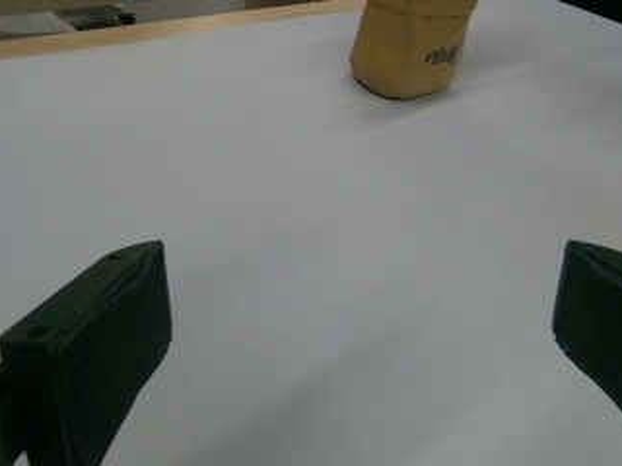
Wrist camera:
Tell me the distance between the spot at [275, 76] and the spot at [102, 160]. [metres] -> 0.151 m
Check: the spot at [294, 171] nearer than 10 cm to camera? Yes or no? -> No
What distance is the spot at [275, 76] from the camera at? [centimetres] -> 32.8 cm
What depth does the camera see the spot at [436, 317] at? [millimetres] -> 179 mm
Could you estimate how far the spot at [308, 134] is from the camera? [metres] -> 0.273 m
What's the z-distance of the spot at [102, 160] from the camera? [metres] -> 0.237 m
